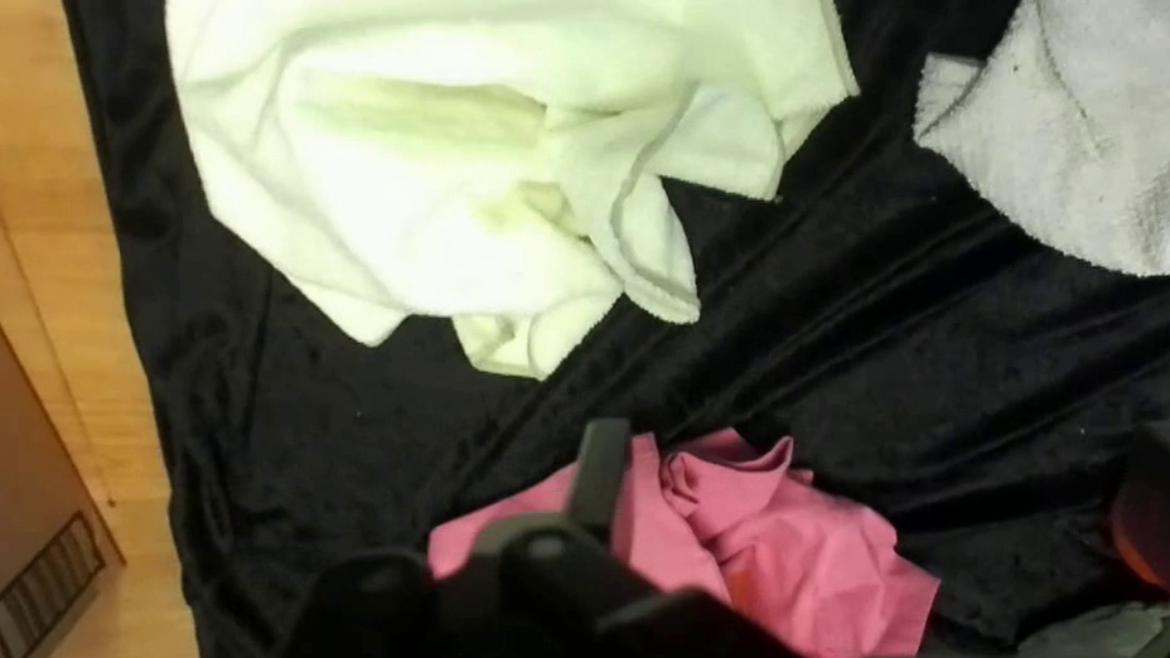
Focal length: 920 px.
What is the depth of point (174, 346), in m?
0.46
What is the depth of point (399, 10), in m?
0.36
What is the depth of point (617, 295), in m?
0.43
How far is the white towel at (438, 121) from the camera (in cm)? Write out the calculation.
True size ≈ 26.6 cm
Endpoints: (185, 121), (816, 121)
Apparent size = 816 - 185 = 631 px
Depth = focal length × true size / apparent size = 920 × 26.6 / 631 = 38.8 cm
